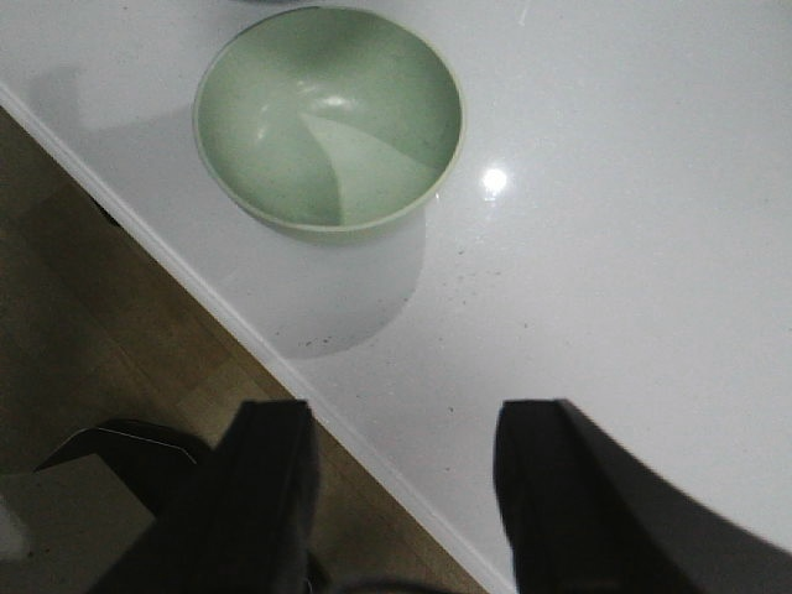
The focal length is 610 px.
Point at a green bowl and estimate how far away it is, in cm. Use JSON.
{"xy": [328, 111], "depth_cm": 35.1}
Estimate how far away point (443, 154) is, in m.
0.32
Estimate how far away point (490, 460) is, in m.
0.30
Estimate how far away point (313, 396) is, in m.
0.31
